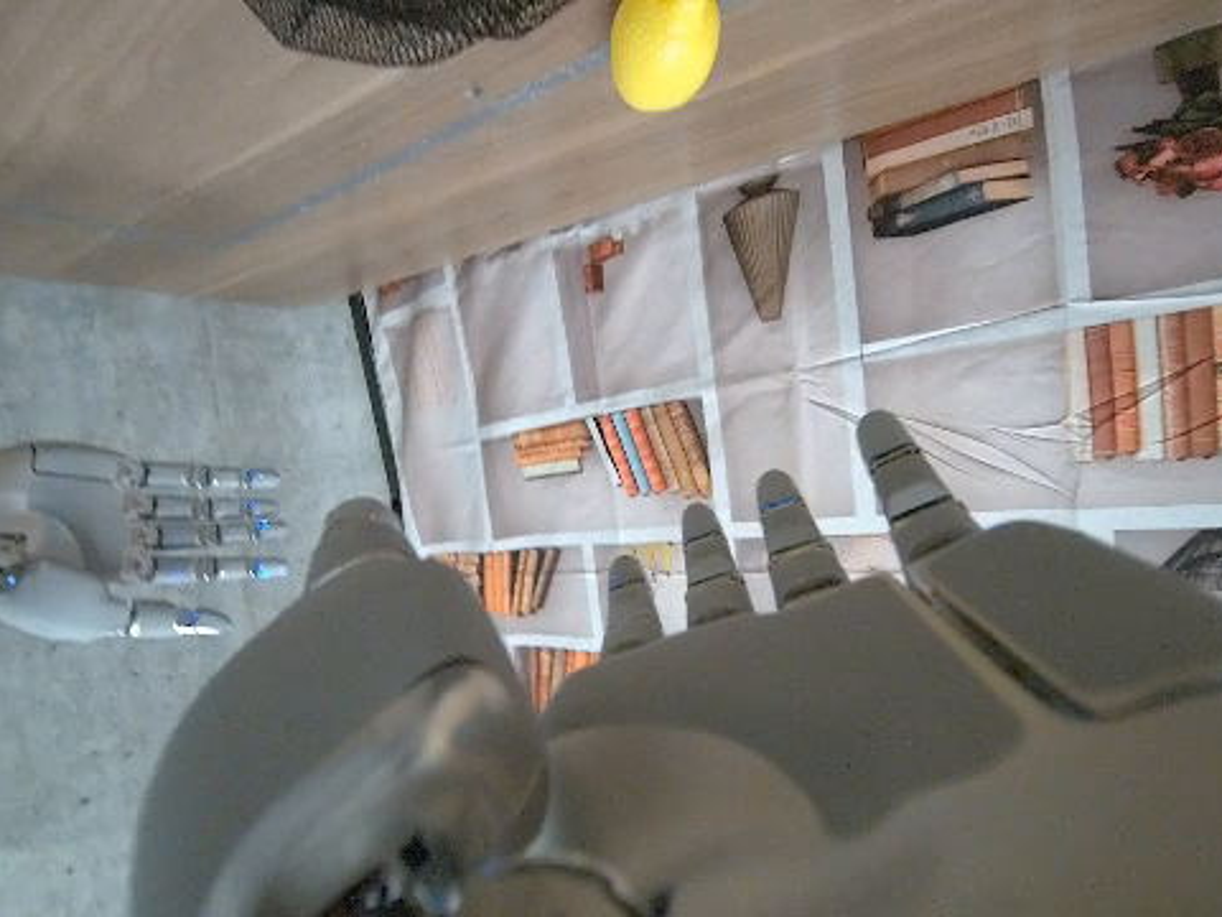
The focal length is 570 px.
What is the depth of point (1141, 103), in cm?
44.4
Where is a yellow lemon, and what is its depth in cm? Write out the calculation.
Location: (665, 52)
Edges: (612, 57), (716, 57)
Span in pixels = 716 - 612 = 104 px
Real span ≈ 5.9 cm
Depth = focal length · real span / span in pixels = 570 · 5.9 / 104 = 32.3 cm
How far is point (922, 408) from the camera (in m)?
0.530
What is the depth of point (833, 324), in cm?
56.3
